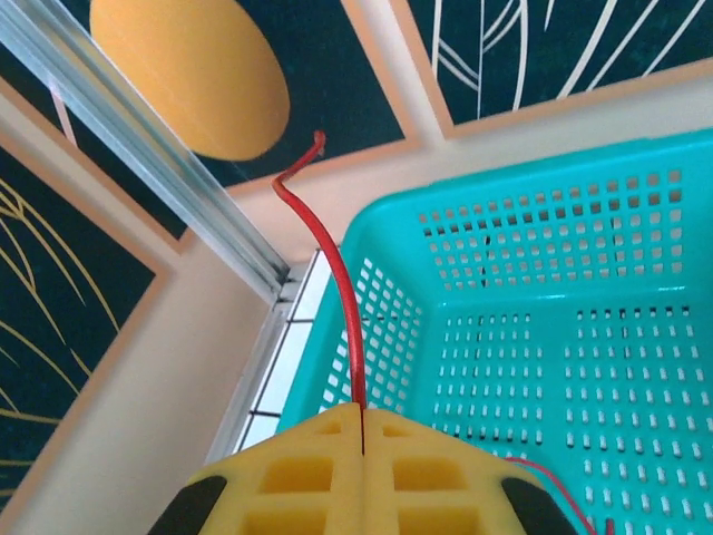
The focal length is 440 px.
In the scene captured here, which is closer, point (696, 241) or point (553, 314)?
point (696, 241)

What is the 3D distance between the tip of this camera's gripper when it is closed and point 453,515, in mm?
37

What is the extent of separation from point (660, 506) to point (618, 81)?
258mm

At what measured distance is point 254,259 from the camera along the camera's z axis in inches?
20.64

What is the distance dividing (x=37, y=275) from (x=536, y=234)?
1.264ft

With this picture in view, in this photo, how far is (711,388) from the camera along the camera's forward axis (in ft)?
0.83

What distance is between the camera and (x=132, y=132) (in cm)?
40.7

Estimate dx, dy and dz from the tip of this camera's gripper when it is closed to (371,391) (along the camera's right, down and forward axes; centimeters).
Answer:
(1.1, 5.0, 21.2)

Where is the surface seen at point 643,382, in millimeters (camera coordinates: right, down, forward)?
(180, 70, 272)

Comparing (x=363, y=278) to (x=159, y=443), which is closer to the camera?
(x=363, y=278)

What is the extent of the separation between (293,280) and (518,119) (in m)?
0.31

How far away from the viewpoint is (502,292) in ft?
1.16

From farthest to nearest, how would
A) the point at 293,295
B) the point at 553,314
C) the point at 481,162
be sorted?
the point at 293,295
the point at 481,162
the point at 553,314

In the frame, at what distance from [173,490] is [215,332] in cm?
16.0

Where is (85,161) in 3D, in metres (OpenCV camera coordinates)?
(-0.239, -0.097, 0.388)

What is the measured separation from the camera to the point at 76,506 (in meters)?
0.35

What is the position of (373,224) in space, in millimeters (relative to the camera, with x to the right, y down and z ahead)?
(15, -35, 340)

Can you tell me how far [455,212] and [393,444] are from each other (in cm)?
26.6

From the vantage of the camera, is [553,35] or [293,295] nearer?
[553,35]

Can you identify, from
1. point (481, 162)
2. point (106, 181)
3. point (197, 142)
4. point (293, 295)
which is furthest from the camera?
point (293, 295)

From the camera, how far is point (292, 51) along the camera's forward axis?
33.3 centimetres

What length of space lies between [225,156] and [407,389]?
0.28m

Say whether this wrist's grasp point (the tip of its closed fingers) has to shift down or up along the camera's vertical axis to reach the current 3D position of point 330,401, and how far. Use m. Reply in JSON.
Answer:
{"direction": "down", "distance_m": 0.048}

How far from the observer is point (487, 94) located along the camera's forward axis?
12.64 inches

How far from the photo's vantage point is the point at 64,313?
1.190 ft

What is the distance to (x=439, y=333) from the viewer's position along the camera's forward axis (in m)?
0.36

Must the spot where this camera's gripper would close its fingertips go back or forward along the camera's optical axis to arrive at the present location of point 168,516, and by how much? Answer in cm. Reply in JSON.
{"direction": "back", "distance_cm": 3.8}
